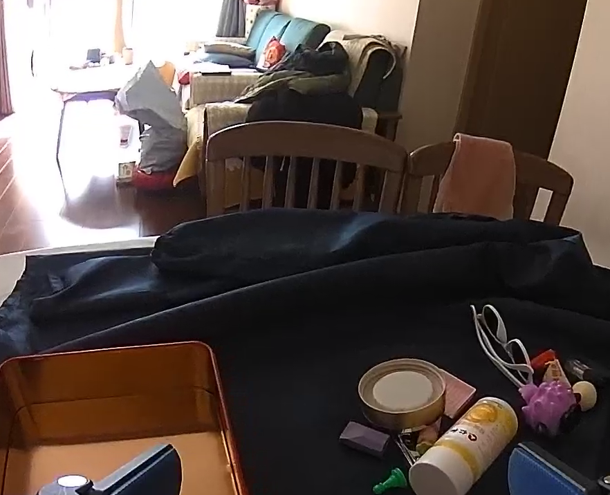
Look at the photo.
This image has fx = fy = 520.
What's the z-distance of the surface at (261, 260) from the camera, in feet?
1.9 feet
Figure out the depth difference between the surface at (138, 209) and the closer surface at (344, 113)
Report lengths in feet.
1.6 feet
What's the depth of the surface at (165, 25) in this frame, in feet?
14.4 feet
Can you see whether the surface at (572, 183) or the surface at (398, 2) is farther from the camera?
The surface at (398, 2)
